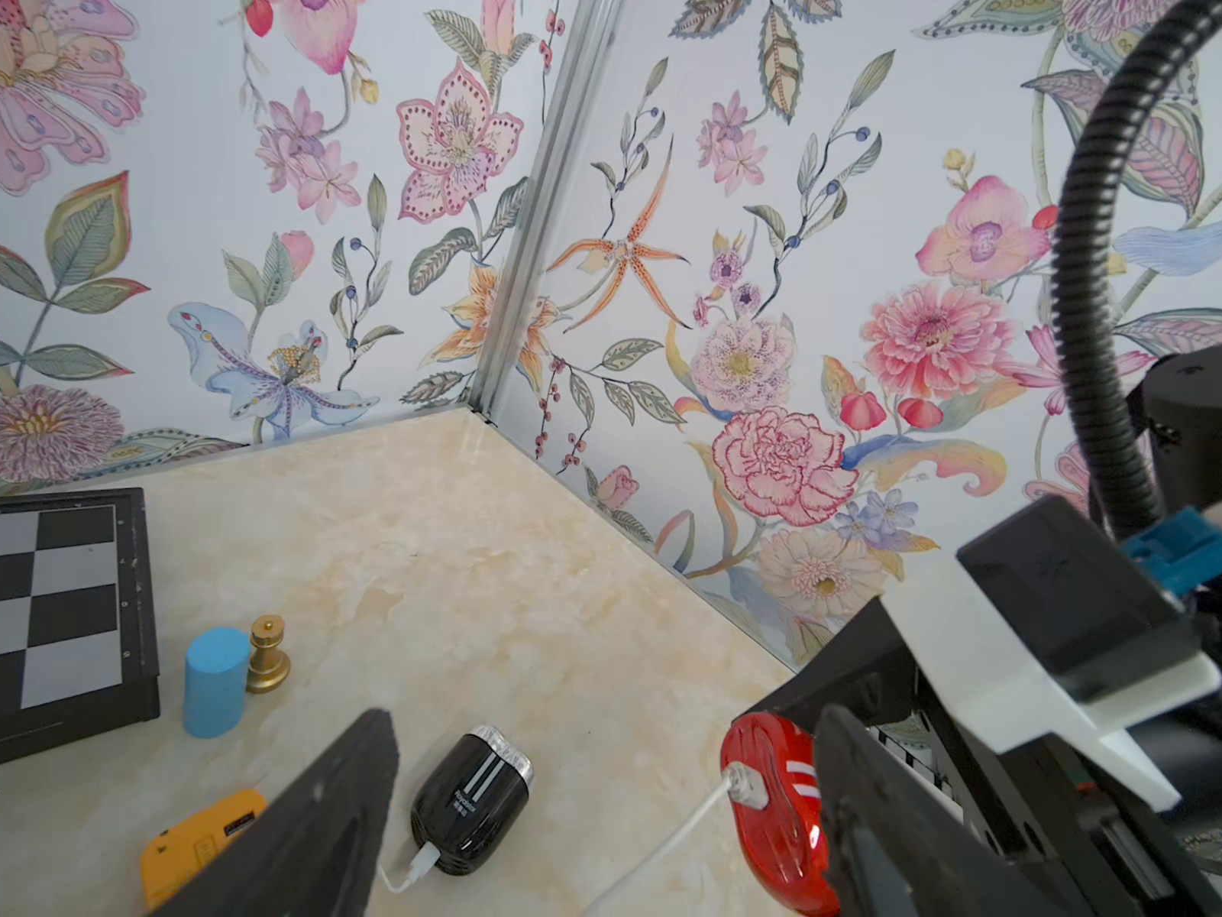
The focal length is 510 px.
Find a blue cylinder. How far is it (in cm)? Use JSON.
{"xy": [219, 651], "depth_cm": 29.1}
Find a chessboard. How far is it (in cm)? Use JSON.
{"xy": [15, 581], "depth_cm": 29.7}
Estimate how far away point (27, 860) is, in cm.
24.0
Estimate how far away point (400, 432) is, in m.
0.625
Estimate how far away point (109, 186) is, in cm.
35.3
